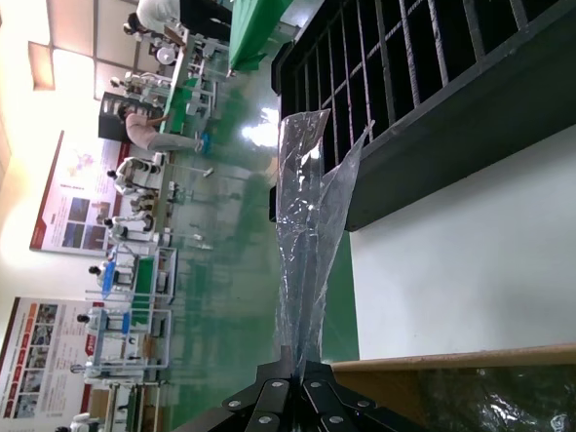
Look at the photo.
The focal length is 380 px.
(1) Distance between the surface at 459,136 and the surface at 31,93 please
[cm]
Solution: 929.0 centimetres
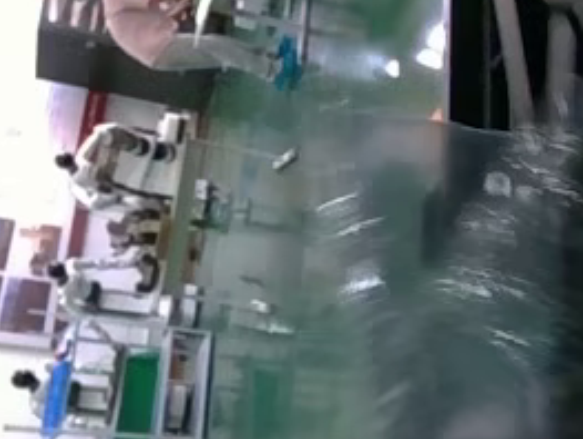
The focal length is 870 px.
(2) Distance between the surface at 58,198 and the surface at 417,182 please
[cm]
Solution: 796.9 centimetres
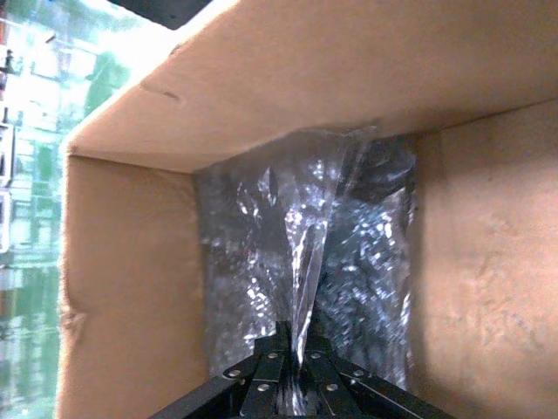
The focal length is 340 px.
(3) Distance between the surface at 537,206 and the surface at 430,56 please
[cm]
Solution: 10.1 centimetres
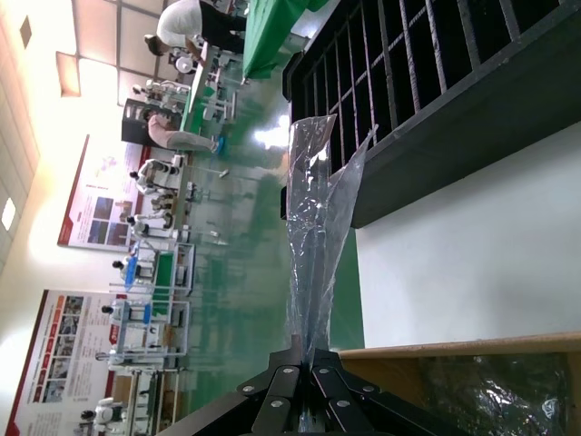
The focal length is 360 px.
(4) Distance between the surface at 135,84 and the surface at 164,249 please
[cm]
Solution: 389.7 centimetres
